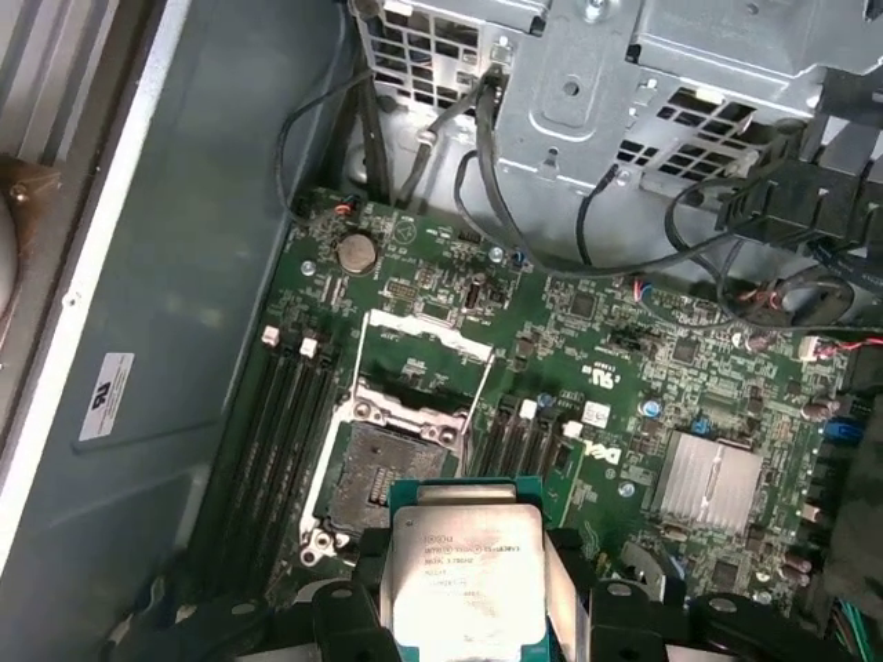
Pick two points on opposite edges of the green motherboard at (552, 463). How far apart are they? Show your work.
Real size ≈ 30.3 cm
Edge pixels: (242, 380), (798, 530)
Apparent size = √((798 − 242)² + (530 − 380)²) = 576 px
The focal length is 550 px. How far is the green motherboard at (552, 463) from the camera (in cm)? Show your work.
Depth = focal length × real size ÷ apparent size = 550 × 30.3 ÷ 576 = 28.9 cm
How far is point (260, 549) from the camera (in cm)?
28.7
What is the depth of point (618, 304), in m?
0.290
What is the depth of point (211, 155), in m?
0.203
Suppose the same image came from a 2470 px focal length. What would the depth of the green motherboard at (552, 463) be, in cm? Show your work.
Depth = focal length × real size ÷ apparent size = 2470 × 30.3 ÷ 576 = 129.9 cm
